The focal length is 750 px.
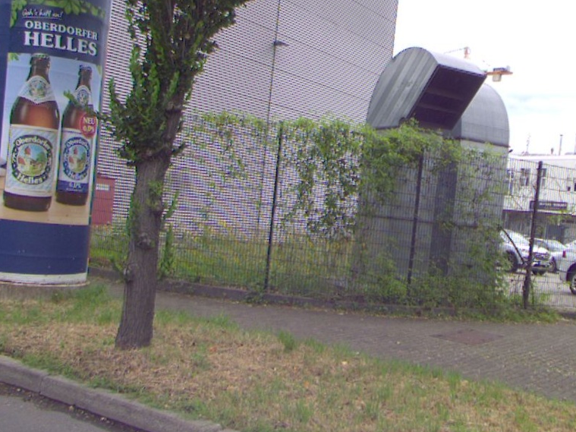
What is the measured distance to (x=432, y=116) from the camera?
13.0 m

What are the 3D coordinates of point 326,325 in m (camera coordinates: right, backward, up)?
(0.54, -10.18, -1.43)

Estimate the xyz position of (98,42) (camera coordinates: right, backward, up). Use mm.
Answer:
(-2238, -9365, 1988)

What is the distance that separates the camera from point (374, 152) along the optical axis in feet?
38.0

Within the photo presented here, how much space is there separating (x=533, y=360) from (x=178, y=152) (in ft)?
16.6

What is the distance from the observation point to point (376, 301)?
11884mm

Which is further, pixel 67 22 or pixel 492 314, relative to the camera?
pixel 492 314

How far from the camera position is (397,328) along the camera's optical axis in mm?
10490

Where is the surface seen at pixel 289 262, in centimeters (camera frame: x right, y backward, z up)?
(6, -1337, -80)

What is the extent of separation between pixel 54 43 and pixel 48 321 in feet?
10.1

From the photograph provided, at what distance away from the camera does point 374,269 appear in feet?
38.0

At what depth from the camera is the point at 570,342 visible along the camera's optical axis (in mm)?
10595

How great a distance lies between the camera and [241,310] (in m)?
10.9

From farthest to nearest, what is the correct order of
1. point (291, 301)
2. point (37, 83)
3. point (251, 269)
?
point (251, 269) → point (291, 301) → point (37, 83)

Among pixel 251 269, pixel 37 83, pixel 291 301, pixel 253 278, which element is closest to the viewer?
pixel 37 83

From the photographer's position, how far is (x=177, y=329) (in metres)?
7.90

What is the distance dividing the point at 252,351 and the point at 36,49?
4.29 m

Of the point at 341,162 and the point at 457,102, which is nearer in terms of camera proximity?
the point at 341,162

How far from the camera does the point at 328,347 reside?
7.54 metres

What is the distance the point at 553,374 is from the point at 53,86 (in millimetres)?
6517

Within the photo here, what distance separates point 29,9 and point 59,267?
9.33ft

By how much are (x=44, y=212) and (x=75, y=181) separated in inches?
20.1

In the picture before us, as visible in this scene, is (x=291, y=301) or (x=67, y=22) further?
(x=291, y=301)
